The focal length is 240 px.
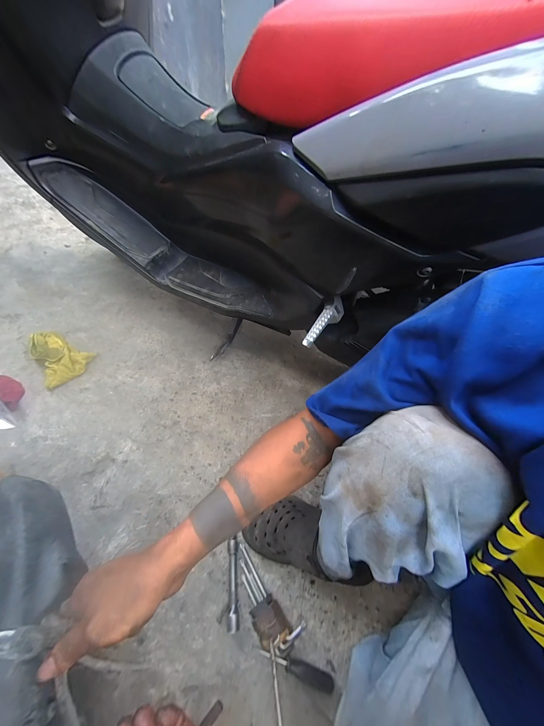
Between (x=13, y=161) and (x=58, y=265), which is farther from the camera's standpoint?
(x=58, y=265)

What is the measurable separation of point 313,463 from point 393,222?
303mm

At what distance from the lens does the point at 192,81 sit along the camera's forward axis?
74.38 inches

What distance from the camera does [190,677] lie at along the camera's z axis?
40.4 cm

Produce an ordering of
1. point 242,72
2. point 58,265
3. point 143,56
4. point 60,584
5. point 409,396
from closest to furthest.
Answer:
point 409,396 → point 60,584 → point 242,72 → point 143,56 → point 58,265

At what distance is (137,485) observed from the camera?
56.4 centimetres

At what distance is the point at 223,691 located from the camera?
399mm

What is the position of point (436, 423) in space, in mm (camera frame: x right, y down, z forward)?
(132, 48, 194)

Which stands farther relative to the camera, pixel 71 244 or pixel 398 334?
pixel 71 244

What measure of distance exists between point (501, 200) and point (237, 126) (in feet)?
1.33

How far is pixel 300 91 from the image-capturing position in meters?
0.34

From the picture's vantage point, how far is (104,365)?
2.468 ft

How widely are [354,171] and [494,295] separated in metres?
0.21

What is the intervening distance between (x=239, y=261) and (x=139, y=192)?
313 mm

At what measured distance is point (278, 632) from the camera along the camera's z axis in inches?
16.48

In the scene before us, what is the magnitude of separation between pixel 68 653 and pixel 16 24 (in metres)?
0.81

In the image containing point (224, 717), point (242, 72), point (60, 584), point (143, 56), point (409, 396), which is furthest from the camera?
point (143, 56)

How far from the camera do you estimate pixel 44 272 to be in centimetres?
99.6

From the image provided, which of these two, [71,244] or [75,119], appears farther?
[71,244]

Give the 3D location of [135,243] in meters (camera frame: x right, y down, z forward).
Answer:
(-0.372, -0.324, 0.659)

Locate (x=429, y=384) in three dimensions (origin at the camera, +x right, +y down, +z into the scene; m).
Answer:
(0.133, 0.018, 0.205)

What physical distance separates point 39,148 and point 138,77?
0.26 metres

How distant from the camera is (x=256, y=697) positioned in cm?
39.8
